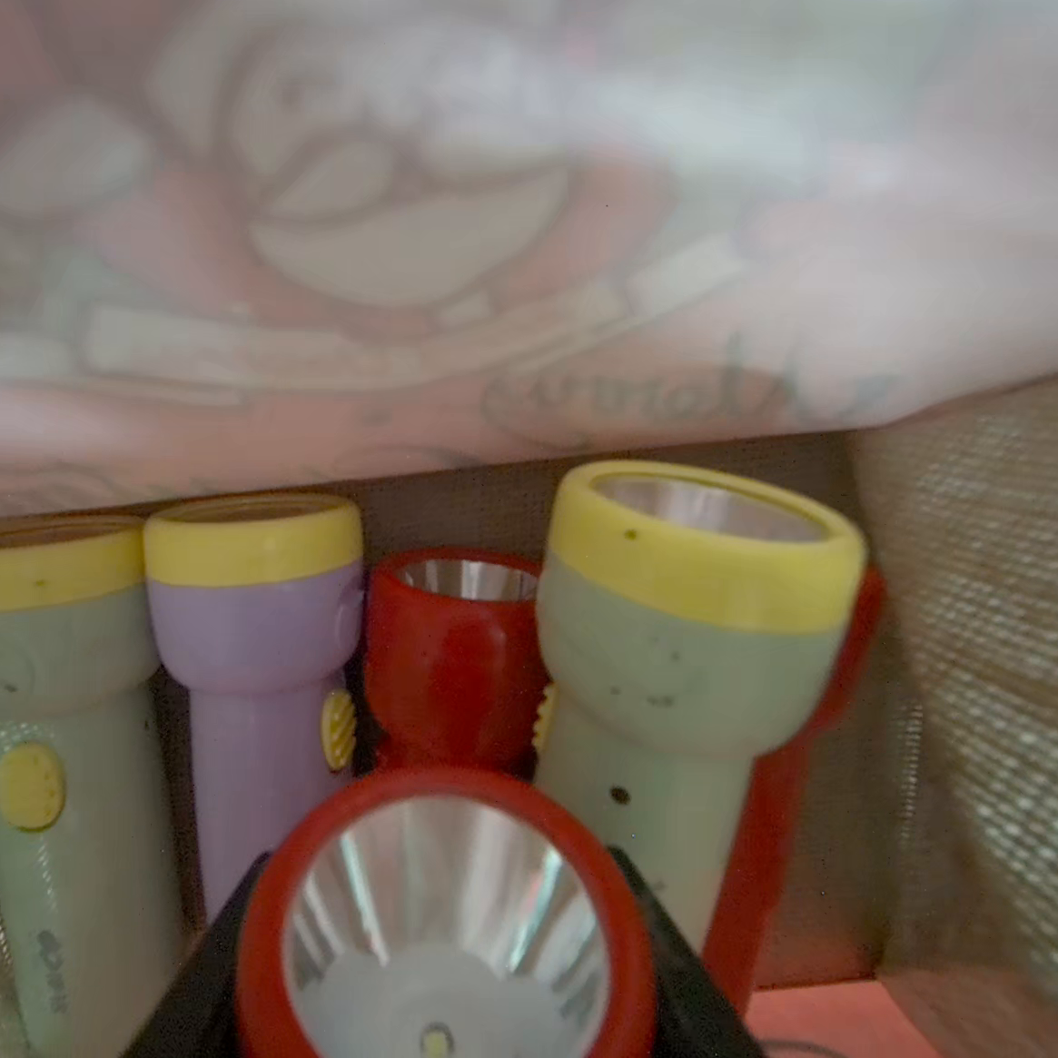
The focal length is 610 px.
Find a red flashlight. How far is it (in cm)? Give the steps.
Position in the image: (441, 919)
Endpoints: (246, 912), (639, 912)
Size in pixels = 639 − 246 = 393 px
Physical size ≈ 4.5 cm
Depth = focal length × physical size / size in pixels = 610 × 4.5 / 393 = 7.0 cm
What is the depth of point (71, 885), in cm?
13.1
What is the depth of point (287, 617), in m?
0.120
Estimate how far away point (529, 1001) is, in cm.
7.0
